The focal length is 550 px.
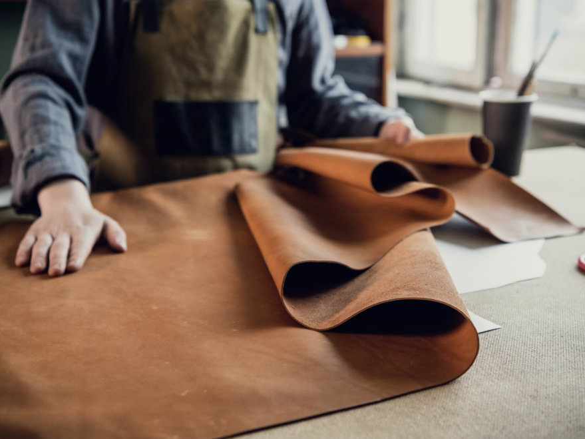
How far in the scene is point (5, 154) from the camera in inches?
42.6

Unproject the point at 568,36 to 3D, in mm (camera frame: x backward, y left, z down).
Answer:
(-1831, -922, -611)

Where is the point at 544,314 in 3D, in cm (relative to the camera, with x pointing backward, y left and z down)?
(-60, -28, 10)

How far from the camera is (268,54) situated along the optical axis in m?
1.27

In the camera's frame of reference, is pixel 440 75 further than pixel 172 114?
Yes

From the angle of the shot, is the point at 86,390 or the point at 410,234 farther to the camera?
the point at 410,234

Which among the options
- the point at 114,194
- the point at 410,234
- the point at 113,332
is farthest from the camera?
the point at 114,194

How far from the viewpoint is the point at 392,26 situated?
2.47 metres

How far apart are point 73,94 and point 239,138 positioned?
36cm

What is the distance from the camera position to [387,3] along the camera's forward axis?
7.58ft

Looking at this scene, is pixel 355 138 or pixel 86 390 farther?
pixel 355 138

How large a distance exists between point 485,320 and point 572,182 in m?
0.65

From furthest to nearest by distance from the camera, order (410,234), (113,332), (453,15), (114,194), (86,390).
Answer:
(453,15), (114,194), (410,234), (113,332), (86,390)

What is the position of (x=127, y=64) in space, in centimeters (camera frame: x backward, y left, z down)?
(-116, 35, -33)

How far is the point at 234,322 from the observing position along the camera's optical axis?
58cm

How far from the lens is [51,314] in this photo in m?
0.60

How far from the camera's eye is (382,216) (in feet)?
2.65

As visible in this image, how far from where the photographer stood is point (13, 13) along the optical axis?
243 centimetres

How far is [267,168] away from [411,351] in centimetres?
84

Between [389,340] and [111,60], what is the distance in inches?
35.4

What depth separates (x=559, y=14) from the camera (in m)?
1.82

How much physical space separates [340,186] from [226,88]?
43 centimetres

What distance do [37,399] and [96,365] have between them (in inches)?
2.3
